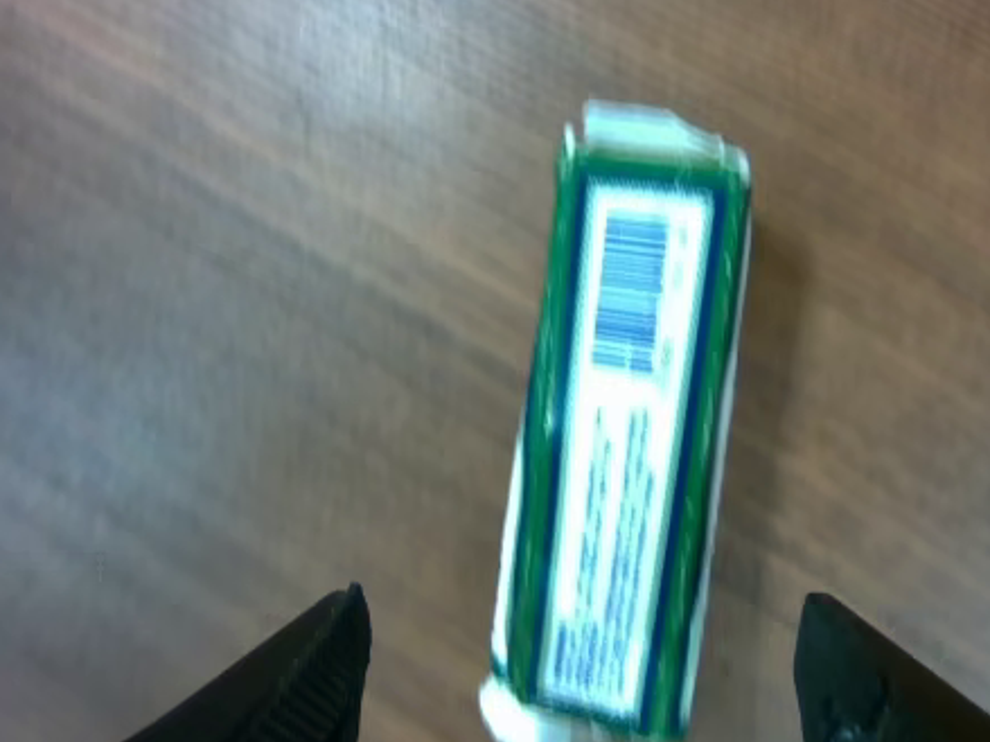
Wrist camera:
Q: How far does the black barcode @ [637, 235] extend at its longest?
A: Around 2.2 centimeters.
